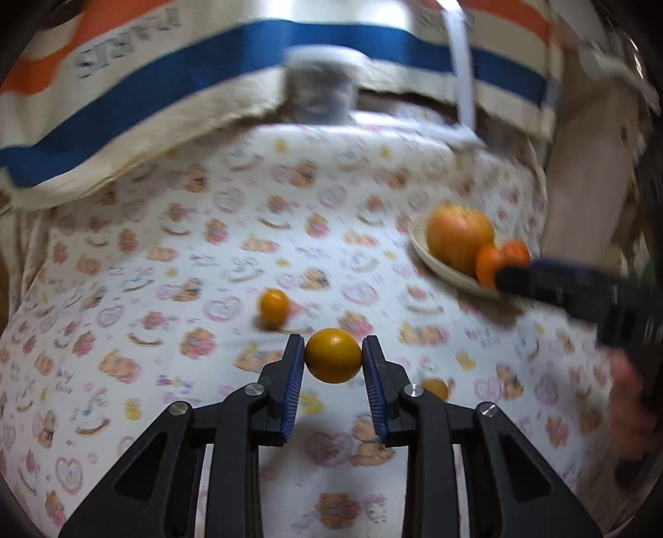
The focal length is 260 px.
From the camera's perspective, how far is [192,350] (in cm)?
17.6

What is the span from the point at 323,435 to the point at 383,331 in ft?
0.34

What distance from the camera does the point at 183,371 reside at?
0.522 ft

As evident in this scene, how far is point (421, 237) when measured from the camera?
0.34 metres

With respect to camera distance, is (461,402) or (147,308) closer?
(461,402)

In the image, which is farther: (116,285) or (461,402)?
(116,285)

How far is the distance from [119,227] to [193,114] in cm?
18.3

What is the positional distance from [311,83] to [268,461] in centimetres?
36.2

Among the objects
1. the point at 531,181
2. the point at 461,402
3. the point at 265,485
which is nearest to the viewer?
the point at 265,485

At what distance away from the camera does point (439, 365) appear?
184 millimetres

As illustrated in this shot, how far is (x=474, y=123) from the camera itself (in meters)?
0.34

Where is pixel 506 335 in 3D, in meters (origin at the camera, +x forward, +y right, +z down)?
(0.210, 0.181, 0.061)

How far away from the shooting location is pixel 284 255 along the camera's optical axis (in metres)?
0.30

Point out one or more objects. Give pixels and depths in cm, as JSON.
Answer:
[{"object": "small yellow fruit", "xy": [333, 355], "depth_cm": 10.8}, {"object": "counter", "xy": [207, 248], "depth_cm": 29.1}]

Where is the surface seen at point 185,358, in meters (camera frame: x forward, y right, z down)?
(0.169, -0.113, 0.064)

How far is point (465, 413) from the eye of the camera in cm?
6.6

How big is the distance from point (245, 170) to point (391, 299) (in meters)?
0.22

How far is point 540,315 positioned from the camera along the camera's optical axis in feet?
0.77
